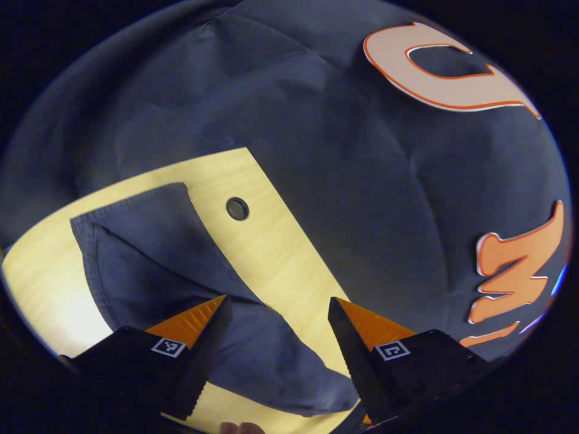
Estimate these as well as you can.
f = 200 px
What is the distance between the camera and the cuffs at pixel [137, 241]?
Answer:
About 0.227 metres
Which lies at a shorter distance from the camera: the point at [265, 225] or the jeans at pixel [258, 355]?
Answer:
The jeans at pixel [258, 355]
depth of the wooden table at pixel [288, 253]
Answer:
About 0.477 metres
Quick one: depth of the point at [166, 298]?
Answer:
About 0.224 metres
